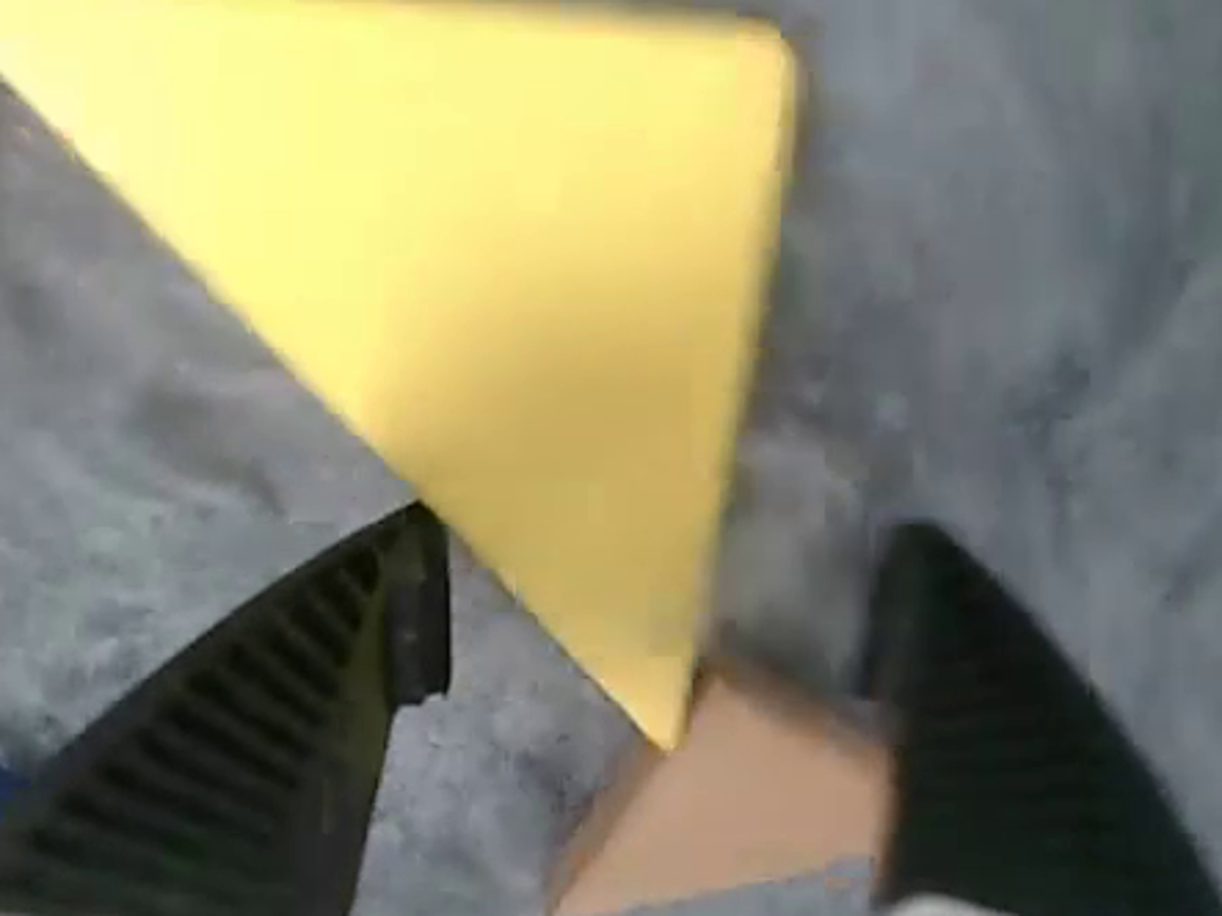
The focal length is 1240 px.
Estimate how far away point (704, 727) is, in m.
0.13
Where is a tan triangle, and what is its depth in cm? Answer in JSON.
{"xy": [770, 790], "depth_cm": 13.3}
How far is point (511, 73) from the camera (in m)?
0.10
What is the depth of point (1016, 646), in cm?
10.2
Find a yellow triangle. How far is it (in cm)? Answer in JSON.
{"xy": [489, 211], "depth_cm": 10.8}
